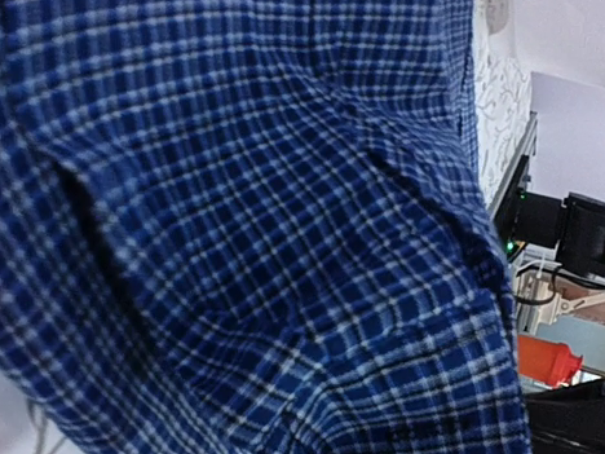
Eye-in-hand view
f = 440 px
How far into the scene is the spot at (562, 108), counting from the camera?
~57.2cm

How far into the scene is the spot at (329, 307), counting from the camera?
~7.8cm

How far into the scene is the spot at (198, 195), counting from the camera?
~9.4cm

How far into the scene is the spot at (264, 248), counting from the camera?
~9.1cm

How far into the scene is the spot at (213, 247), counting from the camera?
~9.0cm

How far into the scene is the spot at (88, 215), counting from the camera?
~7.9cm

